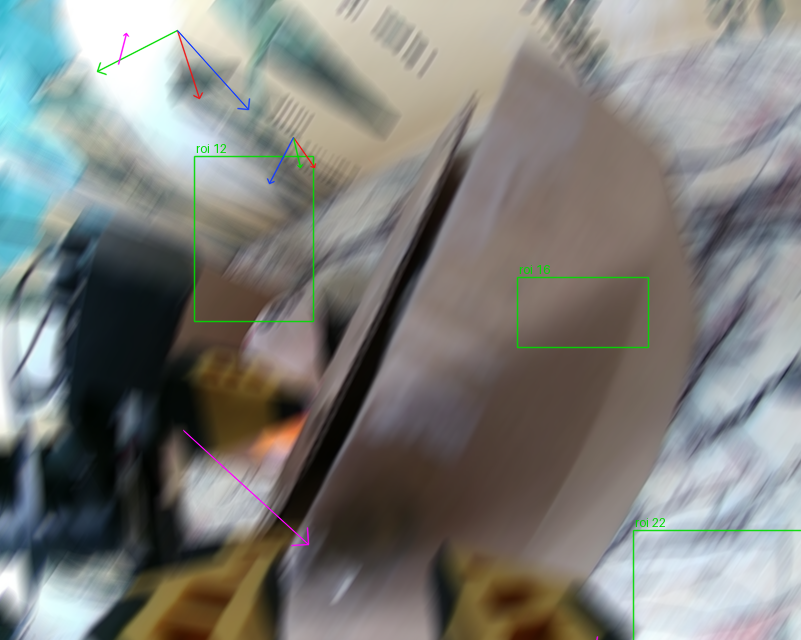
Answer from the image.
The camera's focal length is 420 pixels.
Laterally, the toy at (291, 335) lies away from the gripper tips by seven centimetres to the left.
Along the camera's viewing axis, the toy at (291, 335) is forty-one centimetres out.
